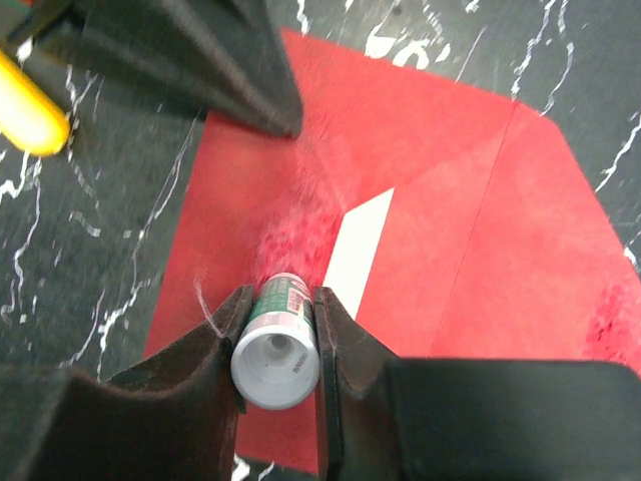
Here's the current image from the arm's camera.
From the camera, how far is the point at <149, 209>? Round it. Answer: approximately 16 cm
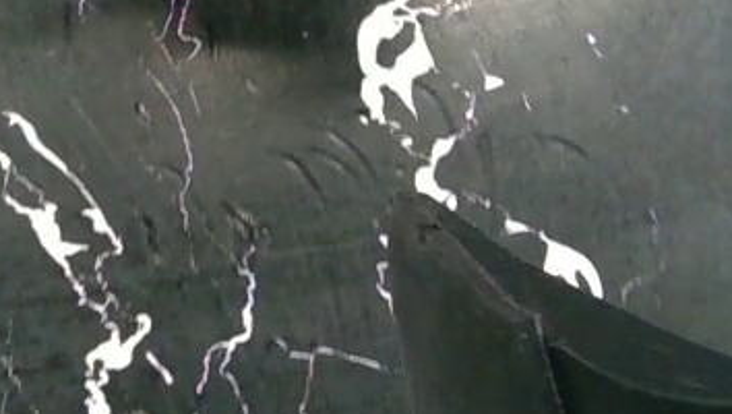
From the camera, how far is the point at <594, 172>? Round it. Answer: approximately 22 cm
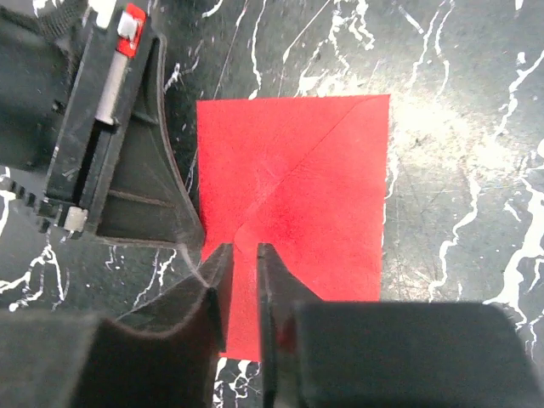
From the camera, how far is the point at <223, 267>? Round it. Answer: approximately 11 cm
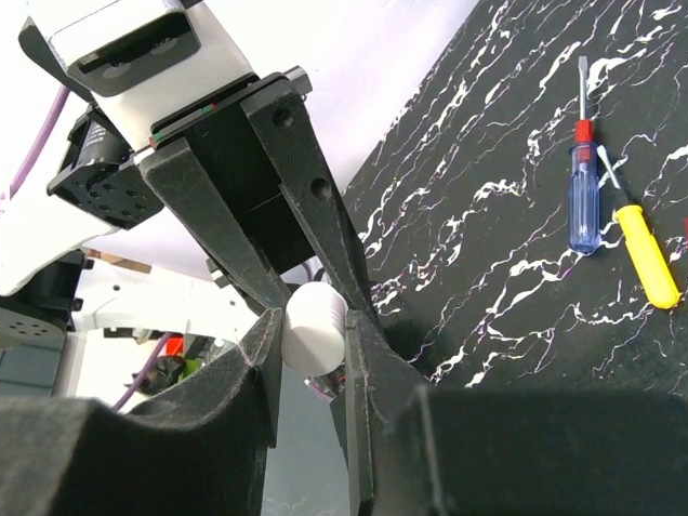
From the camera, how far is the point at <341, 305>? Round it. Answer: approximately 15 cm
